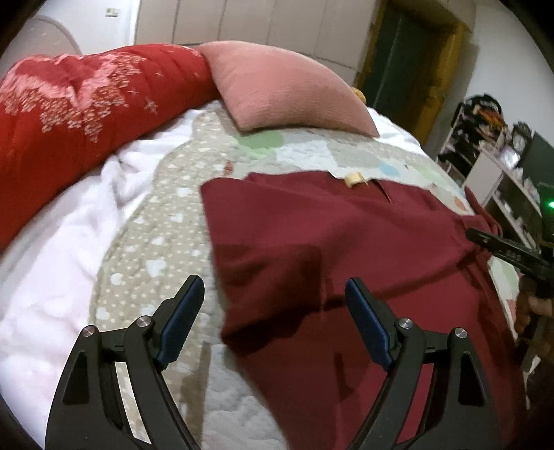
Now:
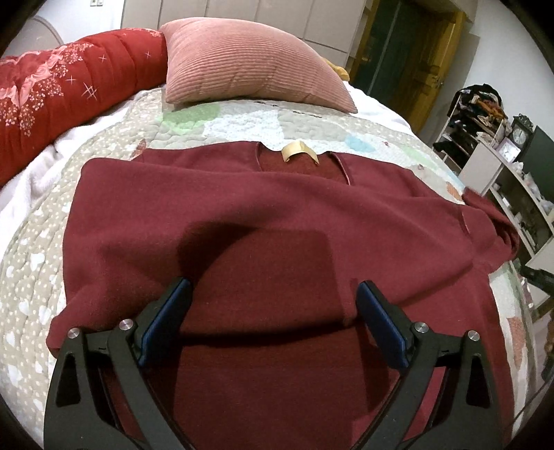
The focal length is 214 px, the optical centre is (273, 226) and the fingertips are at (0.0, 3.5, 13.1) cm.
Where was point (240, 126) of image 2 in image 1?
[303, 155]
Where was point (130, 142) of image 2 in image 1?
[217, 162]
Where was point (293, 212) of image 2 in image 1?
[371, 229]
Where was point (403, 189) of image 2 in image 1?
[424, 205]
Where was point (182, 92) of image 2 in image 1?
[254, 121]
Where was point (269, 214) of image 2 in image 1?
[359, 231]
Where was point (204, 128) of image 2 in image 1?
[276, 154]
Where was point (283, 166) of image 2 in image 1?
[348, 191]
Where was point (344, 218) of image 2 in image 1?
[400, 234]
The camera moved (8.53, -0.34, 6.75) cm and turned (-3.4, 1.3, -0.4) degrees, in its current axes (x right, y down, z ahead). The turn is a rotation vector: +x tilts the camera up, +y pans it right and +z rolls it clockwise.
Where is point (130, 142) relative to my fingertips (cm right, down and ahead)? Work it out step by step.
Same point in image 1: (217, 162)
Lens distortion: too large to triangulate
Depth by eye ≈ 19.4 cm
Right of the camera ≈ -16.5 cm
Down from the camera ≈ -9.6 cm
From the fingertips = (right, down, depth) - fingertips = (-16.5, -9.6, 19.4) - (0.0, 3.5, 13.1) = (-16.5, -13.1, 6.3) cm
If I closed now, would that point be between the fingertips? no
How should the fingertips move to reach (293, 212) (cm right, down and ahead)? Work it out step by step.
Same point in image 1: (371, 229)
Lens distortion: too large to triangulate
Depth by eye ≈ 14.5 cm
Right of the camera = (x - centre x) · depth / focal length = (293 - 273) · 14.5 / 214 = 1.4 cm
Down from the camera = (y - centre y) · depth / focal length = (212 - 226) · 14.5 / 214 = -0.9 cm
From the fingertips = (right, down, depth) - fingertips = (1.4, -0.9, 14.5) - (0.0, 3.5, 13.1) = (1.4, -4.4, 1.4) cm
If I closed now, would that point be between the fingertips? no
